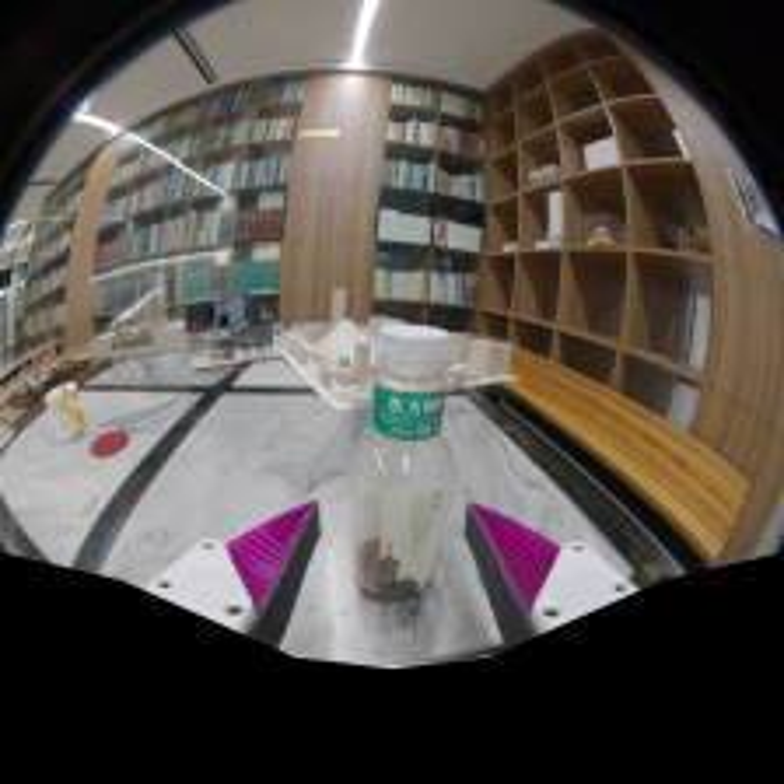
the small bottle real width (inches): 2.3
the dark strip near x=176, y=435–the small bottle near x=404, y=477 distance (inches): 17.1
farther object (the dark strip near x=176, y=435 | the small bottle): dark strip
